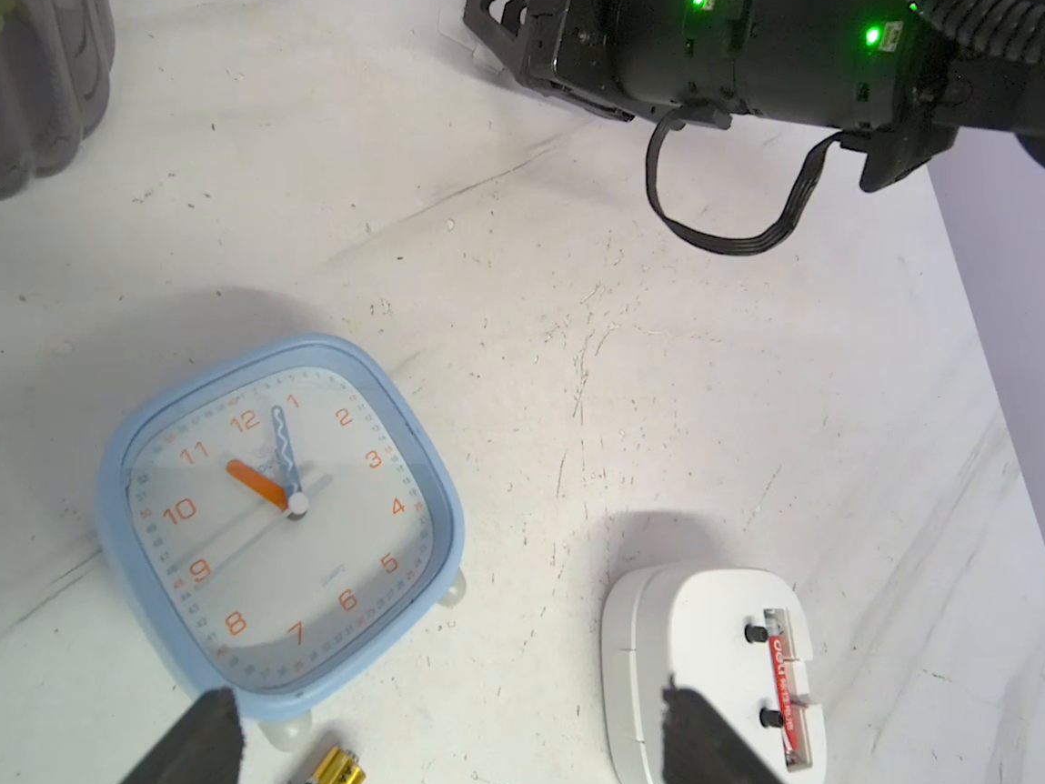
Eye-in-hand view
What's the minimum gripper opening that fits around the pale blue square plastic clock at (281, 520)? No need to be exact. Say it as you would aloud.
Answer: ninety millimetres
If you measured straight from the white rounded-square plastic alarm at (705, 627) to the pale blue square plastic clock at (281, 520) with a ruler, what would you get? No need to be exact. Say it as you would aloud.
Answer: one hundred seventy millimetres
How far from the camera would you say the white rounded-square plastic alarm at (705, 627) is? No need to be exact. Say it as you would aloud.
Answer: two hundred forty-one millimetres
